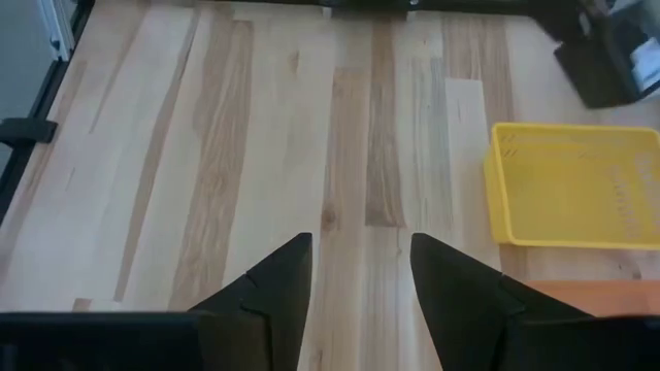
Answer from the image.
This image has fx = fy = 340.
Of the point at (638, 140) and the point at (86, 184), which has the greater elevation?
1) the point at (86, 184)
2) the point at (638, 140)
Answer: 2
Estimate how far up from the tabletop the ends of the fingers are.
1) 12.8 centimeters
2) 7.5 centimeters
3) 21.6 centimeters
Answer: 3
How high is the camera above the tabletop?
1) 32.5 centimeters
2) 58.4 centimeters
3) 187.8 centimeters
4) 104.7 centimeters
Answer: 1
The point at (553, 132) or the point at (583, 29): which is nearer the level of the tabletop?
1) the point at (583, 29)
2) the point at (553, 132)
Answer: 2
